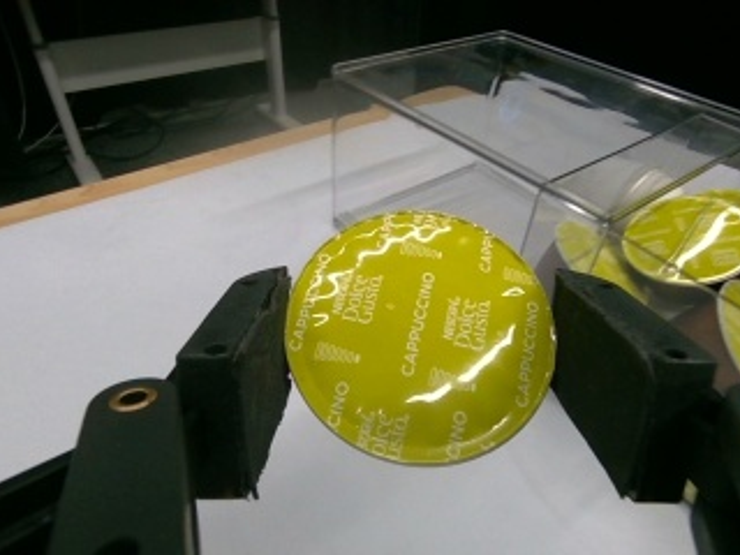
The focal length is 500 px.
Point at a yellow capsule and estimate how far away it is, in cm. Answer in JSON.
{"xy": [419, 334], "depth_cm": 9.2}
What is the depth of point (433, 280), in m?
0.096
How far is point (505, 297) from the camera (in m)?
0.095
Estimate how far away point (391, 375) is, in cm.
9.0
